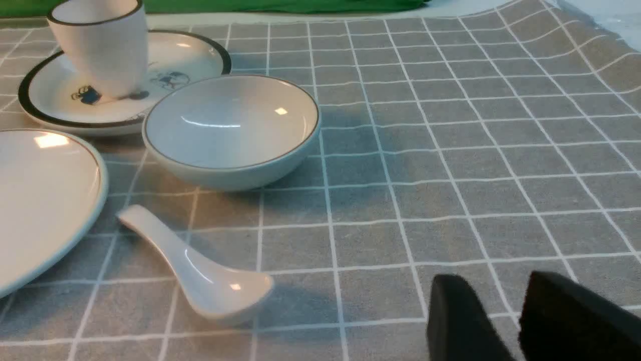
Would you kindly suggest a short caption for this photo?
White tableware on a grey checked cloth
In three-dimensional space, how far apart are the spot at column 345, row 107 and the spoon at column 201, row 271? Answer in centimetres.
20.9 centimetres or so.
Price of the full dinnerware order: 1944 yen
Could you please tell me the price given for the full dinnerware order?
1944 yen
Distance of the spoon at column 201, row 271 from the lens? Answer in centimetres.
I'd say 27.1 centimetres.
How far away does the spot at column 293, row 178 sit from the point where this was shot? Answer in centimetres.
34.0 centimetres.
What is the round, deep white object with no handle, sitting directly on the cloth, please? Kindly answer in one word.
Bowl
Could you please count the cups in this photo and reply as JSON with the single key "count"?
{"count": 1}
